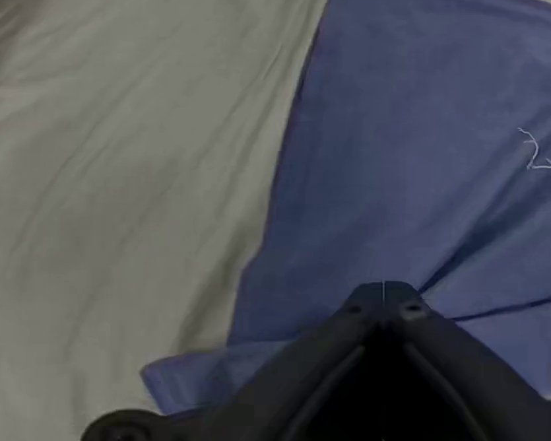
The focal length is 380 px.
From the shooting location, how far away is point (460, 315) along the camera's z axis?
19.5 centimetres

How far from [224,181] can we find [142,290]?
0.088m

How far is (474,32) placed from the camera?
287mm

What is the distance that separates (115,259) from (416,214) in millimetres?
193

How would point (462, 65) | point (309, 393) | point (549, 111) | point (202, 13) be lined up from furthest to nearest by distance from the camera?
point (202, 13), point (462, 65), point (549, 111), point (309, 393)

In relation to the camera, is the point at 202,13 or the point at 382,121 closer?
the point at 382,121

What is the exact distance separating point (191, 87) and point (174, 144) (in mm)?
56

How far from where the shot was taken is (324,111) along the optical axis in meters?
0.265

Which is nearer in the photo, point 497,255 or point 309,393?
point 309,393

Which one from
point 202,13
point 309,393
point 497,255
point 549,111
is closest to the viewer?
point 309,393

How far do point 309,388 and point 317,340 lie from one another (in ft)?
0.052

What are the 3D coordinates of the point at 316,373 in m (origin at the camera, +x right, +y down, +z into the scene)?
(0.007, 0.033, 0.078)

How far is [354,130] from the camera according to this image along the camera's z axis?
254mm

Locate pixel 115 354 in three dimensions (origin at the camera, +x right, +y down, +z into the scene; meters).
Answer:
(-0.097, 0.081, 0.210)

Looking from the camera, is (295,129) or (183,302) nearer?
(183,302)

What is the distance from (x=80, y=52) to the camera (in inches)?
12.70

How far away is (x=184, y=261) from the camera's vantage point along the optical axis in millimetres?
231

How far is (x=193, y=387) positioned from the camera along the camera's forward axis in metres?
0.194

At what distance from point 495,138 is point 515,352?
154 mm

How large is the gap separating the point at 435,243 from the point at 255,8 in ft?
0.912

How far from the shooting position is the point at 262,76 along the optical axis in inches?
11.39

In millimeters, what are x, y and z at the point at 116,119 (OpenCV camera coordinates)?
(-130, -72, 282)

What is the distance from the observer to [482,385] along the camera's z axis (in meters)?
0.062
